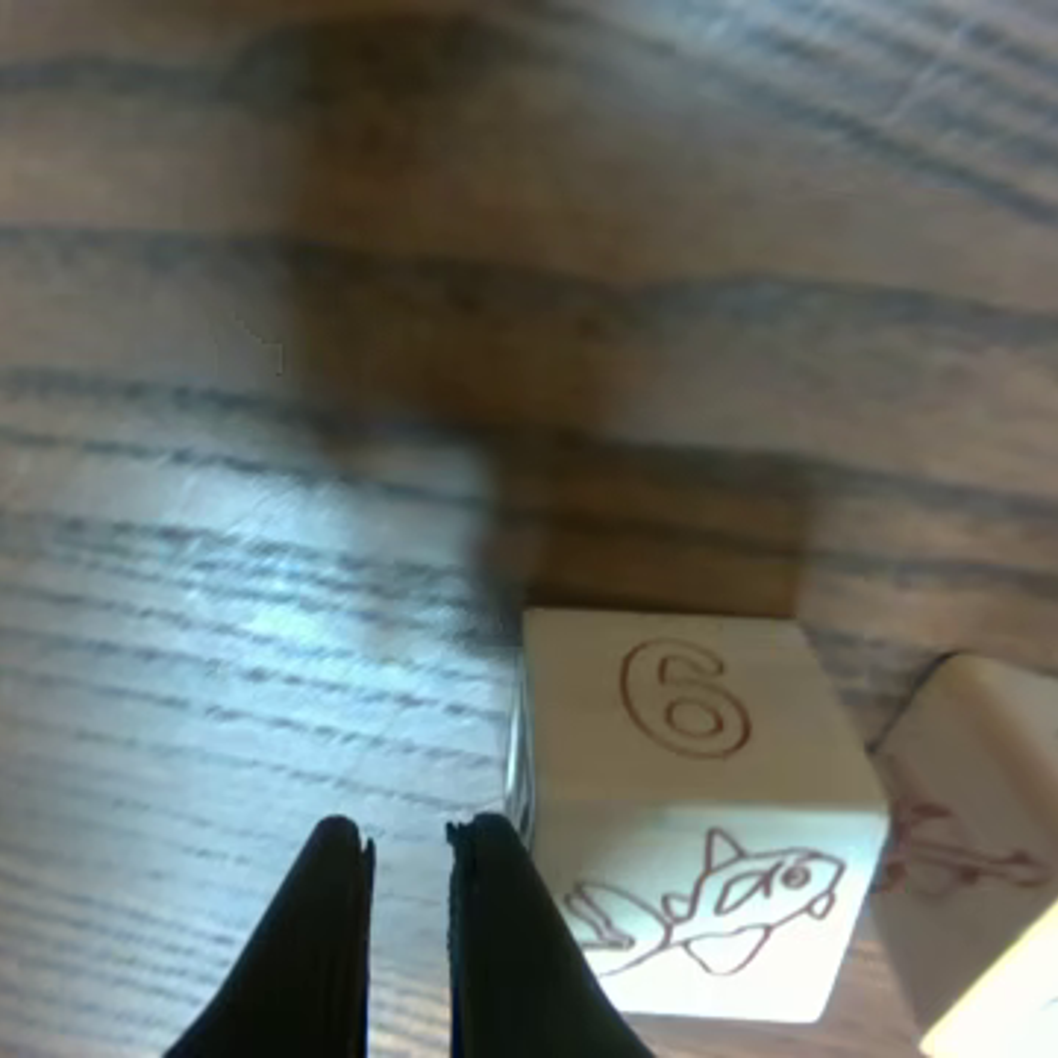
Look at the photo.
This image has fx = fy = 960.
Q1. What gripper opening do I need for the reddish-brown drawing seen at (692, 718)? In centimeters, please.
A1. 1.2 centimeters

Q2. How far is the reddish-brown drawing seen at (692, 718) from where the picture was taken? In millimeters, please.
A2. 92 millimeters

